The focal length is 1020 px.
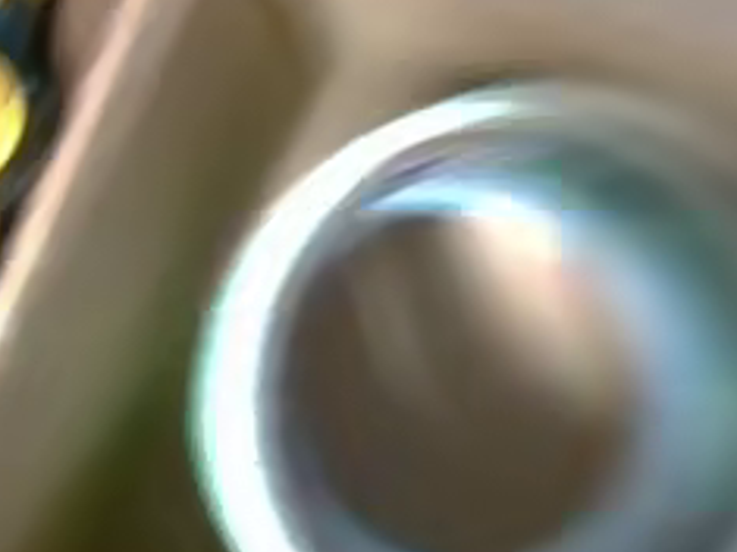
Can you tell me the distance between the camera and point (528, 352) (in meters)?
0.219

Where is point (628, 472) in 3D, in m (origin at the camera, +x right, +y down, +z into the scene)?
(0.055, 0.042, 0.215)

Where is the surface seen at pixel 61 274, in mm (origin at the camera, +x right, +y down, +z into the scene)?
(-40, 0, 131)

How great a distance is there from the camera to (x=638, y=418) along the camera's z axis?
0.709 ft

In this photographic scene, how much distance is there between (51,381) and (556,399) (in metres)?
0.113

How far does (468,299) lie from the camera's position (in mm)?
220

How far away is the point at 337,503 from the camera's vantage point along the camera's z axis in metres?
0.220

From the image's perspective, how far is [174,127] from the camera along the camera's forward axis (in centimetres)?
14.5

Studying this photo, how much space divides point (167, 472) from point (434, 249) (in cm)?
7.7

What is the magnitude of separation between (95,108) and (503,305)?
0.384 ft

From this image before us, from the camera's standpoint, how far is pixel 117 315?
160 millimetres

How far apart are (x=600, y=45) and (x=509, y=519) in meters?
0.103

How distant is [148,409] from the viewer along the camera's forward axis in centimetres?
21.4

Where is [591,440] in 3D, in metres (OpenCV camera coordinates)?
(0.048, 0.036, 0.216)

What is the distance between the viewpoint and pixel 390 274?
22.1 centimetres

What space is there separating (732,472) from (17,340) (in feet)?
0.442

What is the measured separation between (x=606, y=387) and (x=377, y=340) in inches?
1.97

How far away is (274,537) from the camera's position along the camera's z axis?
135mm

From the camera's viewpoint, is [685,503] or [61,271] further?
[685,503]
